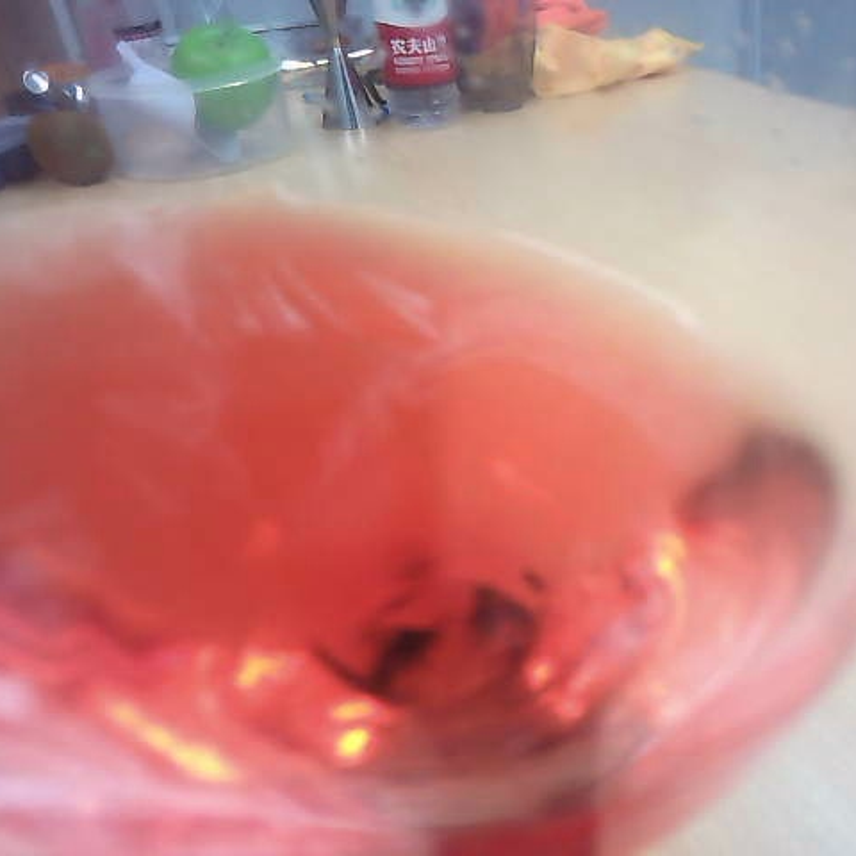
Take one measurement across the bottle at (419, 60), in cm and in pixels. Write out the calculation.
Actual size ≈ 6.6 cm
Edges: (384, 66), (456, 55)
Apparent size = sqrt((456 - 384)^2 + (66 - 55)^2) = 73 px
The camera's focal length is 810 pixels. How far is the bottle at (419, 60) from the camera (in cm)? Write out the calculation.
Depth = focal length * actual size / apparent size = 810 * 6.6 / 73 = 73.2 cm
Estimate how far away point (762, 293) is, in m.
0.426
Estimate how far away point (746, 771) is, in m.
0.196
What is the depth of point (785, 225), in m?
0.511
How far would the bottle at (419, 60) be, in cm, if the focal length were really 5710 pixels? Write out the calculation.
Depth = focal length * actual size / apparent size = 5710 * 6.6 / 73 = 516.2 cm
